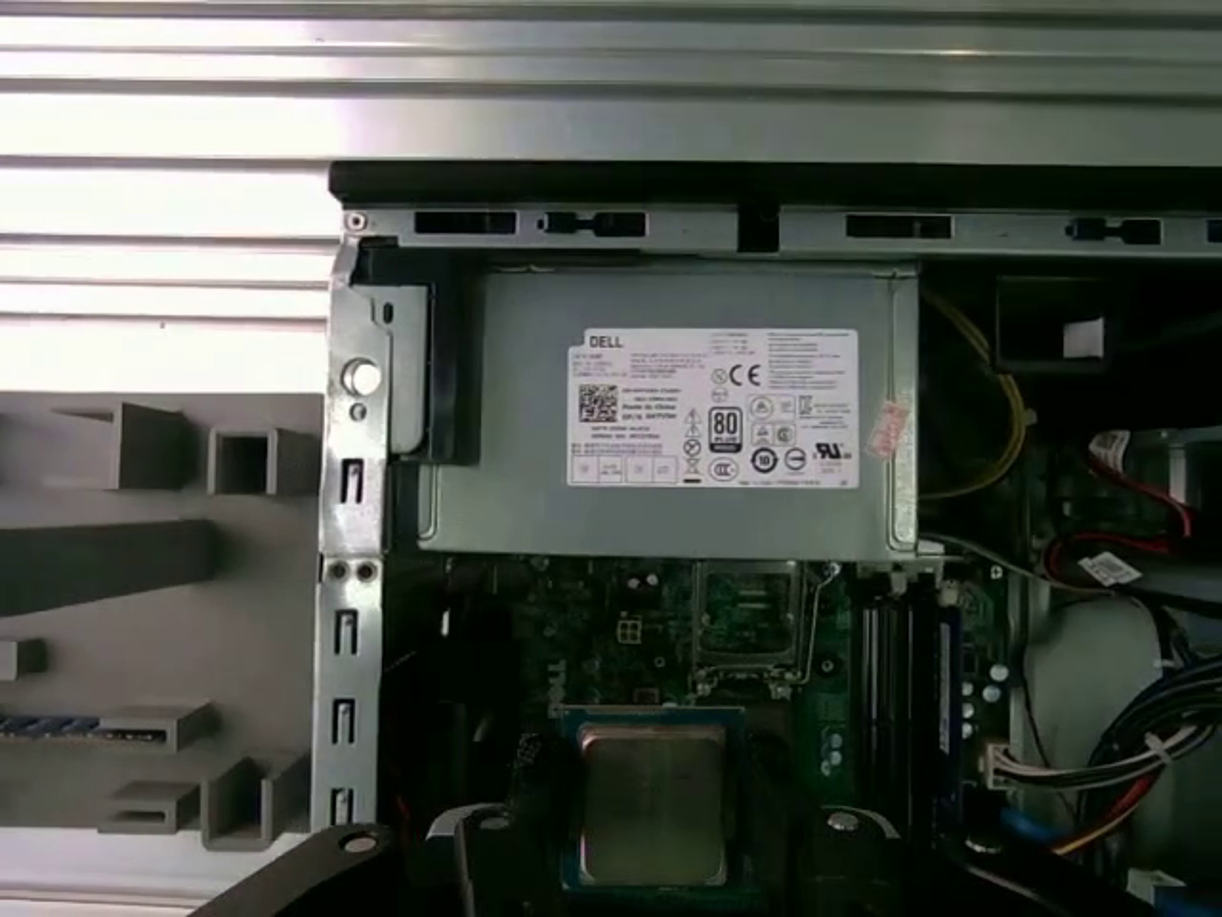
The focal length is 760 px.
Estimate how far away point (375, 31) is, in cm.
37.6
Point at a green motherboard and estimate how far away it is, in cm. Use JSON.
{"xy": [571, 631], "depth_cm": 34.3}
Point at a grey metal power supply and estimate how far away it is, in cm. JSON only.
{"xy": [669, 400], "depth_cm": 20.3}
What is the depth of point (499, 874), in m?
0.093
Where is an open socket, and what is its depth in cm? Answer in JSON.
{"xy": [745, 623], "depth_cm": 34.1}
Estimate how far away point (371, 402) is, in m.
0.192
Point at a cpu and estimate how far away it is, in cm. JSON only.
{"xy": [653, 791], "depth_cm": 15.0}
